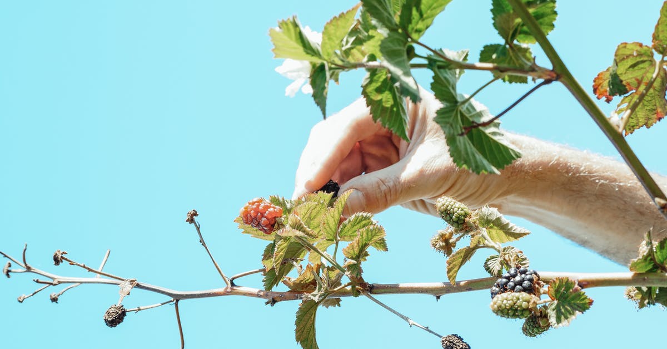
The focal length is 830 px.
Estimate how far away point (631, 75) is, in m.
0.47
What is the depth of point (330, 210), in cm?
52.1
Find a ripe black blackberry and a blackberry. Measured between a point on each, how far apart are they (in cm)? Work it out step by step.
Ripe black blackberry: pixel (516, 281), depth ~ 45.2 cm
Blackberry: pixel (513, 305), depth ~ 44.1 cm
Offset across the image ~ 1.2 cm
Depth offset = 45.2 - 44.1 = 1.1 cm
Total distance = sqrt(offset across the image**2 + depth offset**2) = sqrt(1.2**2 + 1.1**2) = 1.6 cm
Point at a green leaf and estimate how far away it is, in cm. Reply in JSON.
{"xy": [466, 114], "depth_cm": 41.3}
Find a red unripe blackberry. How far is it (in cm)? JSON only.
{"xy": [260, 215], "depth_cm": 50.8}
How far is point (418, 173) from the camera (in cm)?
75.6
